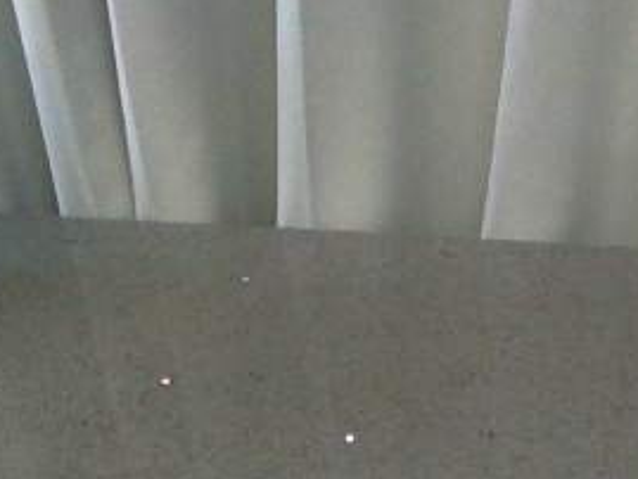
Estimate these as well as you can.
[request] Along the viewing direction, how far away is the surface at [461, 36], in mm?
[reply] 650
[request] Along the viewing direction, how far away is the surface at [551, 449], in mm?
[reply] 469
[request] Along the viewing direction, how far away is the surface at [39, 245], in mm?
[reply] 745
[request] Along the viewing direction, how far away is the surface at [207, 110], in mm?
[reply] 714
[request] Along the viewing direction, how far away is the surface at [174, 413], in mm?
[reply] 533
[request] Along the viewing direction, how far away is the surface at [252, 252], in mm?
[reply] 710
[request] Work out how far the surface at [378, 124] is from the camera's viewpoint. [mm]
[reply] 680
